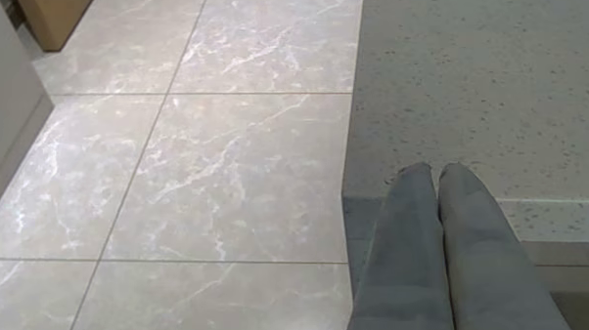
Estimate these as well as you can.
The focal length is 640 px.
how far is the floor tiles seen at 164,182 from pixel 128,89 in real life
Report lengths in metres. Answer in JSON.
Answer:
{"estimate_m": 0.43}
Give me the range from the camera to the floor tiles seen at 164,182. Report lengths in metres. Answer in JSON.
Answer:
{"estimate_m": 1.63}
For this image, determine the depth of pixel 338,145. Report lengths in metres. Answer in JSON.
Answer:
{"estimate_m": 1.64}
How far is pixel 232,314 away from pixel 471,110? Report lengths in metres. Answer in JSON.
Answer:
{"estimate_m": 1.00}
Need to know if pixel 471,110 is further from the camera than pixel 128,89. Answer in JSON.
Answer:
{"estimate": false}
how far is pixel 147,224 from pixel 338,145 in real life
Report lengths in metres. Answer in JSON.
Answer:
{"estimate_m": 0.50}
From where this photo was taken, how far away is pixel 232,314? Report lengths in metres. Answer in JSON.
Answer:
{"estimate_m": 1.32}
